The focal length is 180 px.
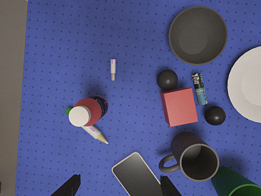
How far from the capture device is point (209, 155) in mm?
345

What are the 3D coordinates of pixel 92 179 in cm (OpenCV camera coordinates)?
(-8.5, 18.3, 40.8)

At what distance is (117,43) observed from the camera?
1.265 ft

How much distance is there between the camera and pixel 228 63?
0.381m

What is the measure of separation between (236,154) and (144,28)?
335 mm

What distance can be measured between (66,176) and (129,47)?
32.1 centimetres

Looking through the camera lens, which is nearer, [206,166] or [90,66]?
[206,166]

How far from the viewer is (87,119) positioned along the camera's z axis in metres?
0.265

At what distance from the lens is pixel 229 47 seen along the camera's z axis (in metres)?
0.379

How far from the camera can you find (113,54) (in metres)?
0.387

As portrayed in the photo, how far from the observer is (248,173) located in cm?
39.5

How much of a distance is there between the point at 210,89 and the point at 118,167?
0.854ft

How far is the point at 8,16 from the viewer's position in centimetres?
128.4

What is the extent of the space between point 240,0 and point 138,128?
338 mm

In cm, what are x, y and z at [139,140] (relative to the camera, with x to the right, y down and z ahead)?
(1.9, 9.3, 39.8)

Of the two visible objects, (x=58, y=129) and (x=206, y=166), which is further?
(x=58, y=129)
